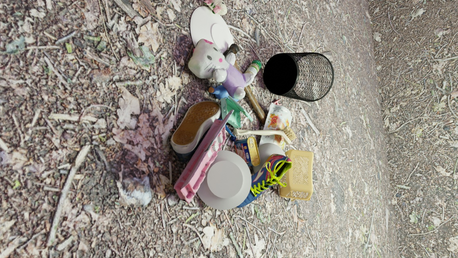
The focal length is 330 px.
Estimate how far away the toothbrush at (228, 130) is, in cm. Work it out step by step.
Edges: (218, 118), (235, 141)
Actual size parallel to the image plane ≈ 8.8 cm
Size in the image = √((235 − 218)² + (141 − 118)²) = 29 px
Depth = focal length × actual size ÷ size in the image = 330 × 8.8 ÷ 29 = 100.1 cm
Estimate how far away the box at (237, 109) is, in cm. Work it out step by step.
Edges: (225, 97), (251, 121)
Actual size parallel to the image plane ≈ 11.3 cm
Size in the image = √((251 − 225)² + (121 − 97)²) = 35 px
Depth = focal length × actual size ÷ size in the image = 330 × 11.3 ÷ 35 = 106.5 cm
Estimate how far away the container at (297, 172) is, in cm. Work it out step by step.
Edges: (296, 149), (296, 199)
Actual size parallel to the image plane ≈ 19.6 cm
Size in the image = 199 − 149 = 50 px
Depth = focal length × actual size ÷ size in the image = 330 × 19.6 ÷ 50 = 129.4 cm
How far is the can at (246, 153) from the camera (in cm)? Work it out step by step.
Edges: (249, 137), (249, 166)
Actual size parallel to the image plane ≈ 9.9 cm
Size in the image = 166 − 137 = 29 px
Depth = focal length × actual size ÷ size in the image = 330 × 9.9 ÷ 29 = 112.7 cm
